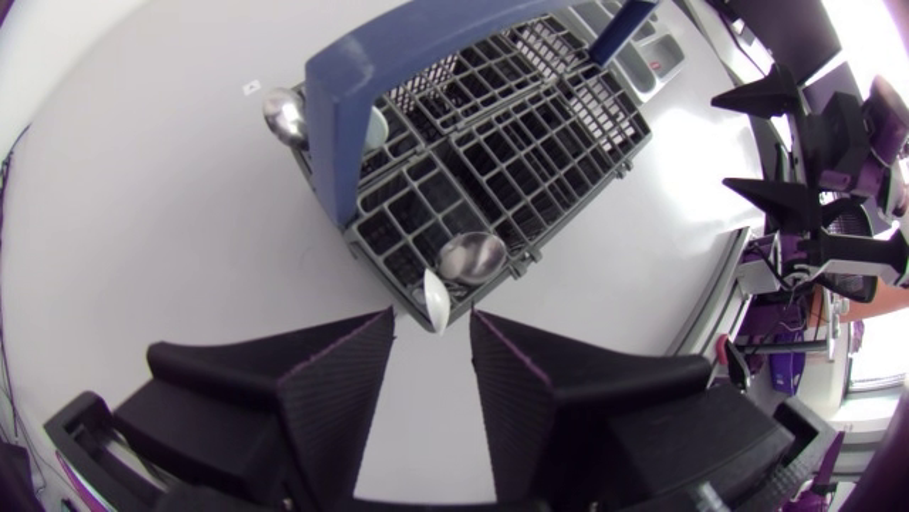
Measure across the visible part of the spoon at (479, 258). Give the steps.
Physical size ≈ 3.0 cm
Endpoints: (439, 255), (504, 261)
Apparent size = √((504 − 439)² + (261 − 255)²) = 65 px
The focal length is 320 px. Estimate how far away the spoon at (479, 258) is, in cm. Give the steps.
Depth = focal length × physical size ÷ apparent size = 320 × 3.0 ÷ 65 = 14.8 cm
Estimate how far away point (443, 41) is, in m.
0.07
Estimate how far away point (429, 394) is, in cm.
24.4
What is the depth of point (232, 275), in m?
0.23
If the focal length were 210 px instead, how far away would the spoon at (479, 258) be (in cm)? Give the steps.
Depth = focal length × physical size ÷ apparent size = 210 × 3.0 ÷ 65 = 9.7 cm
